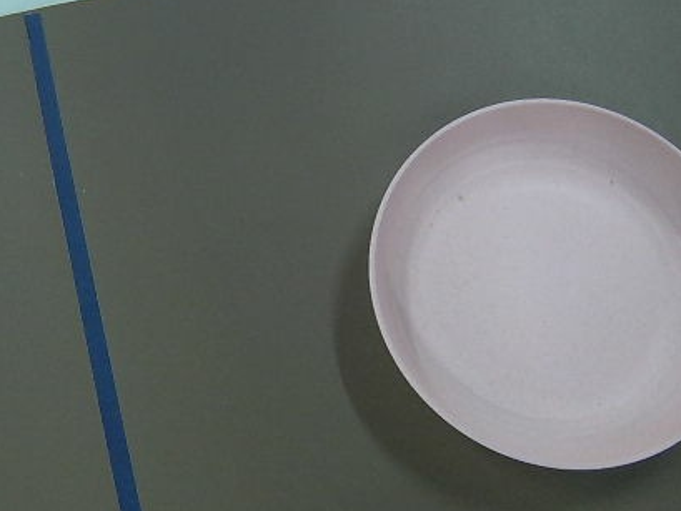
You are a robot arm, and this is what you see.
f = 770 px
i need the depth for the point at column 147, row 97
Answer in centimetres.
Roughly 45.0 centimetres from the viewpoint.

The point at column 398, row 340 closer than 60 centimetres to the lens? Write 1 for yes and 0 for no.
1

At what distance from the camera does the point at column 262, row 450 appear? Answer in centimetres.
I'd estimate 39.3 centimetres.

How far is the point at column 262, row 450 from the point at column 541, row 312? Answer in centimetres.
About 16.8 centimetres, straight-line.

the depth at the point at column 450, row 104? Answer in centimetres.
About 46.6 centimetres from the camera.

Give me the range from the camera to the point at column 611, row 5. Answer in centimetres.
Maybe 49.7 centimetres.

